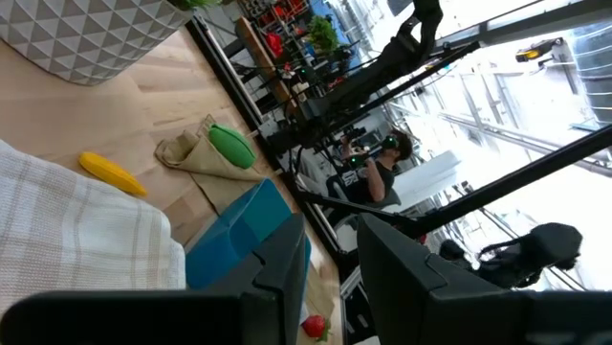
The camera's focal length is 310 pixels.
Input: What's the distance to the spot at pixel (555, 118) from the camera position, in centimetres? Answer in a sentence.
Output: The spot at pixel (555, 118) appears at a camera distance of 303 cm.
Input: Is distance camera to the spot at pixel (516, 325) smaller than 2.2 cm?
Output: no
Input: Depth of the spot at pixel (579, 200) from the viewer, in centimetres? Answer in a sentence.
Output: The spot at pixel (579, 200) sits 308 cm from the camera.
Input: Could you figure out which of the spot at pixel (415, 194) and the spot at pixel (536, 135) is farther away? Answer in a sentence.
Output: From the camera's viewpoint, the farther of the spot at pixel (415, 194) and the spot at pixel (536, 135) is the spot at pixel (415, 194).
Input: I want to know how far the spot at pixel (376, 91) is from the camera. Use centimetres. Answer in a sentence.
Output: Looking through the camera, the spot at pixel (376, 91) is about 70 cm away.
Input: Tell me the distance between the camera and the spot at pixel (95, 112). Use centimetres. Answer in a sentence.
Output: The distance between the lens and the spot at pixel (95, 112) is 30 cm.
